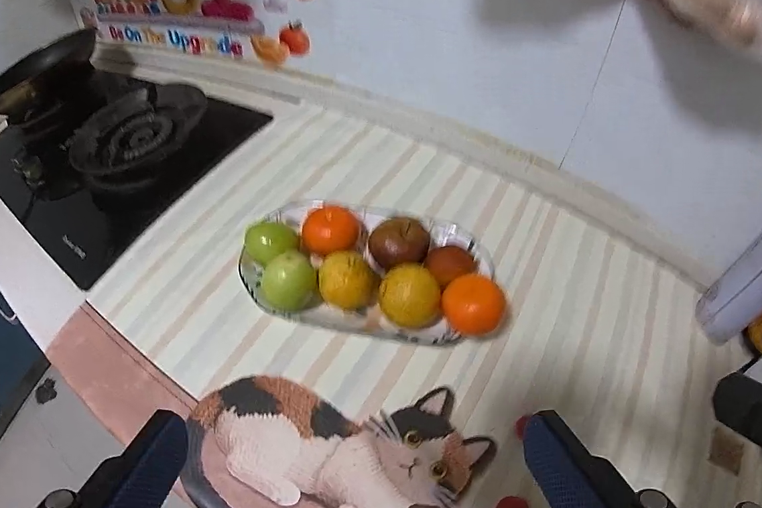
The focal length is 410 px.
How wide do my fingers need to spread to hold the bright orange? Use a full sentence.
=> The estimated width of the bright orange is 2.4 in.
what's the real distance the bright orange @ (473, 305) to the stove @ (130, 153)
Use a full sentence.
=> A straight line from the bright orange to the stove would be 21.7 in long.
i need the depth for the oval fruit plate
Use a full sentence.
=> Looking through the camera, the oval fruit plate is about 17.6 in away.
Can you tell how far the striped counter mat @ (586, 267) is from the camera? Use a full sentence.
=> The depth at the striped counter mat is 18.7 in.
